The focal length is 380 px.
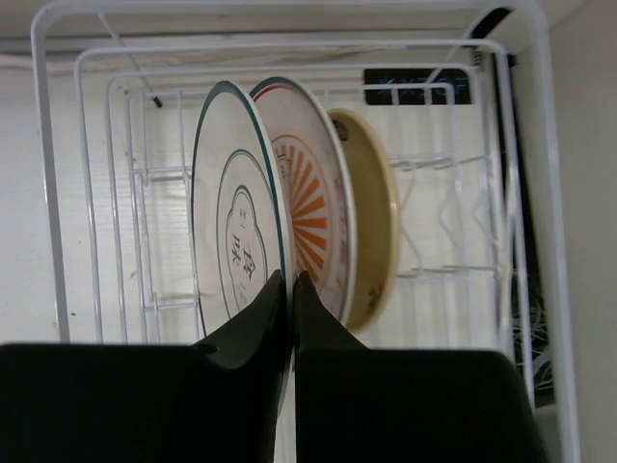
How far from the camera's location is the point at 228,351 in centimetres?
7.3

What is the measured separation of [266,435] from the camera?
0.073m

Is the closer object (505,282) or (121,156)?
(121,156)

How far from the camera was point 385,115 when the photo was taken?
34.4 cm

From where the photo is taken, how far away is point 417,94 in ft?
1.133

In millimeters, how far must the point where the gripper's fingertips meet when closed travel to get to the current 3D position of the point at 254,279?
44

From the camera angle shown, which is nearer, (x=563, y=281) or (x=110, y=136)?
(x=110, y=136)

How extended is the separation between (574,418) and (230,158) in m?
0.383

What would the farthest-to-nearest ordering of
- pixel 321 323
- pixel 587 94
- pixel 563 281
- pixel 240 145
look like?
pixel 563 281
pixel 587 94
pixel 240 145
pixel 321 323

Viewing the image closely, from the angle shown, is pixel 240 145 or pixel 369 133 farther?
pixel 369 133

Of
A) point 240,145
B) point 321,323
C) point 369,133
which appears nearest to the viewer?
point 321,323

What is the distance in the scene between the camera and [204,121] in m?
0.205

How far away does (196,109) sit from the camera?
1.075 feet

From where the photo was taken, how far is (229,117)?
0.595 feet

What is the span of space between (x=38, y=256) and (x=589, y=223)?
1.552ft

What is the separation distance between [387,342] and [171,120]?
0.906 ft

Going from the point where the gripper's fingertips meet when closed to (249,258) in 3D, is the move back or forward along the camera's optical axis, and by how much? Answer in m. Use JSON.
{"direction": "forward", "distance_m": 0.042}

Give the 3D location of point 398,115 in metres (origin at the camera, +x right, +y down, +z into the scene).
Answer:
(0.082, -0.111, 0.343)

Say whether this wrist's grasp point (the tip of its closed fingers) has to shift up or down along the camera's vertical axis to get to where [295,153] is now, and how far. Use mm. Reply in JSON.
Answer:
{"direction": "up", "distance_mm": 65}

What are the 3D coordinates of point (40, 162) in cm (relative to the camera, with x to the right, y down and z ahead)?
(-22.6, -6.3, 31.4)

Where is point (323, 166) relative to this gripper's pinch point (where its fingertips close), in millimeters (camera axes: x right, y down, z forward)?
(14, -53, 46)

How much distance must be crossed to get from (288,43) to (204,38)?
2.87 inches

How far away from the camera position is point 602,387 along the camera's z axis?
32.9 cm

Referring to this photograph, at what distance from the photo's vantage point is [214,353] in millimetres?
70

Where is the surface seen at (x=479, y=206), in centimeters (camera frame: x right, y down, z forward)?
(16.1, -2.9, 35.4)

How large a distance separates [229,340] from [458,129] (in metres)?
0.336

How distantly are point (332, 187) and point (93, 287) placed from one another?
0.794 ft
